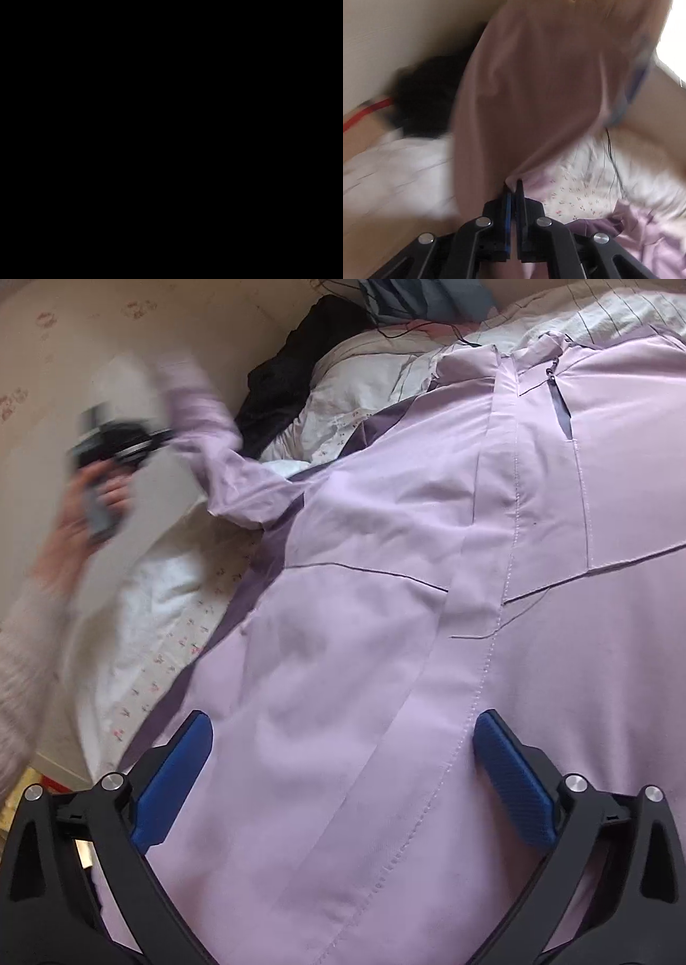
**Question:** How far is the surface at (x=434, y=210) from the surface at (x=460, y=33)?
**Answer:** My estimate is 56.3 centimetres.

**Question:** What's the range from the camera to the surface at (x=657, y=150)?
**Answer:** It's about 68.8 centimetres away.

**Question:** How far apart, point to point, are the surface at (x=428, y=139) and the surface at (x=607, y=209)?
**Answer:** That's roughly 45.2 centimetres.

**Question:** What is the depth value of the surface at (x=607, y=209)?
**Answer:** Around 41.1 centimetres.

